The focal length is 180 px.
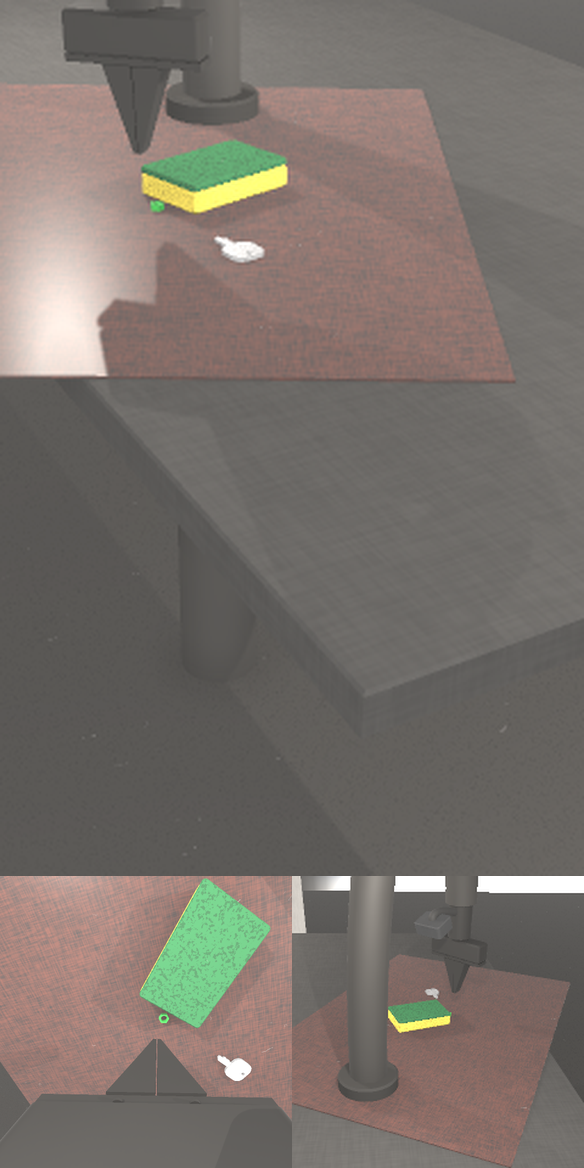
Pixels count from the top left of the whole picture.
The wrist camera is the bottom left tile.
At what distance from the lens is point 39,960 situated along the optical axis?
18.0 centimetres

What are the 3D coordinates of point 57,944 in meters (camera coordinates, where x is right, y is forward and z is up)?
(-0.083, 0.174, 0.073)

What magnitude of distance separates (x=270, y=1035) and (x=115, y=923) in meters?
0.202

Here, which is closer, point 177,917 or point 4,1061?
point 177,917

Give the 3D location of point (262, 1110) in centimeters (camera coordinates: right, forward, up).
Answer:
(4.7, 6.9, -3.5)

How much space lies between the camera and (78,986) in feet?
0.613

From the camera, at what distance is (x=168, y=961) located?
15.1 cm

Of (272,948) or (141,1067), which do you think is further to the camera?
(272,948)

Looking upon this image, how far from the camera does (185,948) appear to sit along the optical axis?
0.146m

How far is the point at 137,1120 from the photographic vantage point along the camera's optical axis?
6.6cm

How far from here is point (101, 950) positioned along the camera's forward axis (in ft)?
0.568

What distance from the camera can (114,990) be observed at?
0.187m

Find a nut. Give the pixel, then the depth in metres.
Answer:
[163, 1021], 0.193 metres

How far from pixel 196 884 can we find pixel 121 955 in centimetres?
8.8

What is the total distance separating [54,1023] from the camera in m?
0.204

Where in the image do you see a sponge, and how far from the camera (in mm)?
(203, 954), 147 mm

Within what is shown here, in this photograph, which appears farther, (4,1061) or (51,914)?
(4,1061)

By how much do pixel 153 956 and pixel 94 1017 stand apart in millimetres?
90

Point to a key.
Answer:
(235, 1067)

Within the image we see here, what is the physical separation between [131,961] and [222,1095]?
0.656 feet
